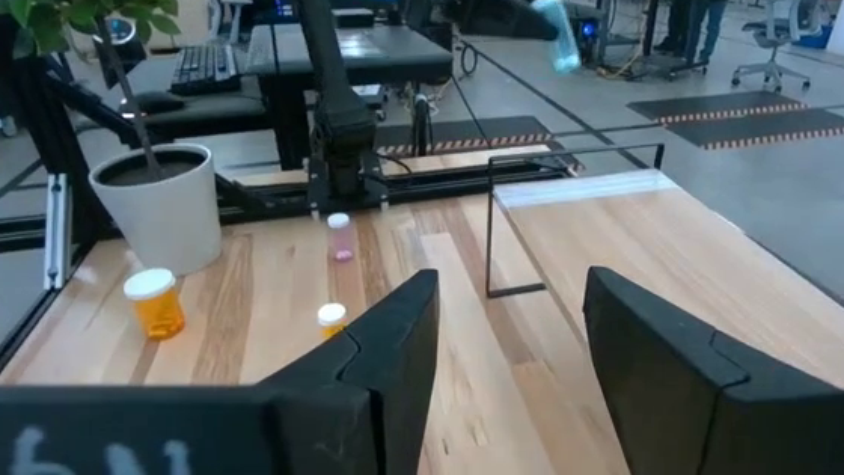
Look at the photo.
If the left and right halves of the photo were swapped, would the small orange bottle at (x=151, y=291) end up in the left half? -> No
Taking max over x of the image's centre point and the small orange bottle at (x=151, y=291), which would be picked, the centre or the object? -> The centre
